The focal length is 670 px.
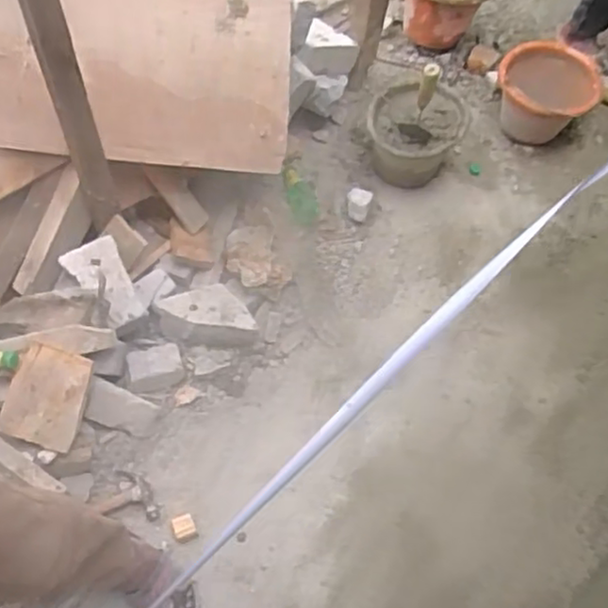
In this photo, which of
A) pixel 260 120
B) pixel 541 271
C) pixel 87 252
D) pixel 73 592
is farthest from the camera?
pixel 541 271

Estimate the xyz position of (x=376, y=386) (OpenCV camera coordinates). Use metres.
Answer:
(0.083, 0.101, 0.814)

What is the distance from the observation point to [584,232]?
1.804m

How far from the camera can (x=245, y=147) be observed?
1537mm

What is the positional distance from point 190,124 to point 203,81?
10.0 cm

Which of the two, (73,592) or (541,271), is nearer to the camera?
(73,592)

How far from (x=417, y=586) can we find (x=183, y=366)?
0.653m

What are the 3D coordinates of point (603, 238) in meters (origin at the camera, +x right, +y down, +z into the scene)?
(0.749, -0.162, 1.802)

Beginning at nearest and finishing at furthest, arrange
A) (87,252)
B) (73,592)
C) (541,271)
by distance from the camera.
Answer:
(73,592) < (87,252) < (541,271)

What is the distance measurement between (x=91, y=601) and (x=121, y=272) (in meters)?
0.659

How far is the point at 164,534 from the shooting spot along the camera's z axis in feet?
4.239

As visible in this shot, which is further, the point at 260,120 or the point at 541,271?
the point at 541,271

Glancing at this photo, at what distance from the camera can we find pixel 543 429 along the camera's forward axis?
59.78 inches

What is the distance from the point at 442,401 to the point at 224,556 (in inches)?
23.27

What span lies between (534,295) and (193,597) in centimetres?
107.7

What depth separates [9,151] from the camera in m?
1.390

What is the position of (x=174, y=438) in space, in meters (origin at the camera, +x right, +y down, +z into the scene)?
(-0.277, 0.285, 1.387)

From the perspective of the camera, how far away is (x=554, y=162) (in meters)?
1.933

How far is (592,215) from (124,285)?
120.7cm

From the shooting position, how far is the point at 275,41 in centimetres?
157.6

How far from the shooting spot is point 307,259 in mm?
1624

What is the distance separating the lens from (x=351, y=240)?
1697 millimetres

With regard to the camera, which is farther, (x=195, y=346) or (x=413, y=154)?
(x=413, y=154)
